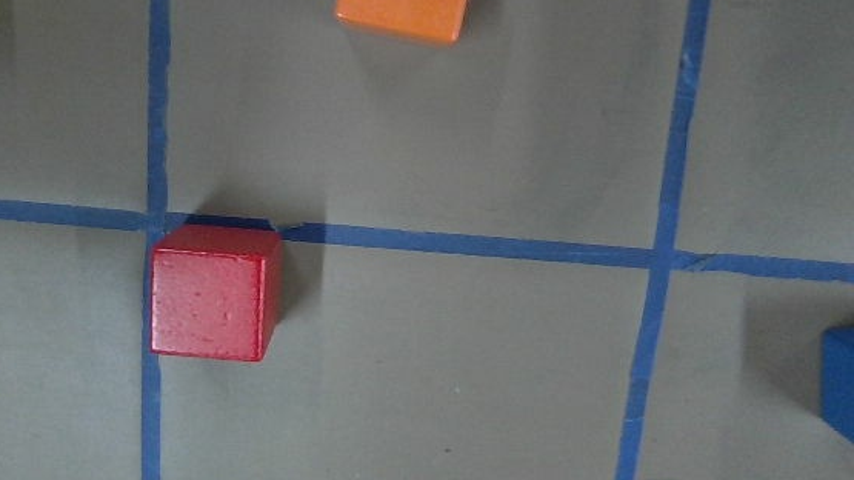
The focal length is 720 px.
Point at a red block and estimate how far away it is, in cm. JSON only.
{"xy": [216, 276], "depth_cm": 29.9}
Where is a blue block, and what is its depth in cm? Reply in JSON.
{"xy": [831, 411], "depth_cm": 34.9}
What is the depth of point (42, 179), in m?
0.341
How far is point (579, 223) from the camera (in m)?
0.342
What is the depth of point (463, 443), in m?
0.367
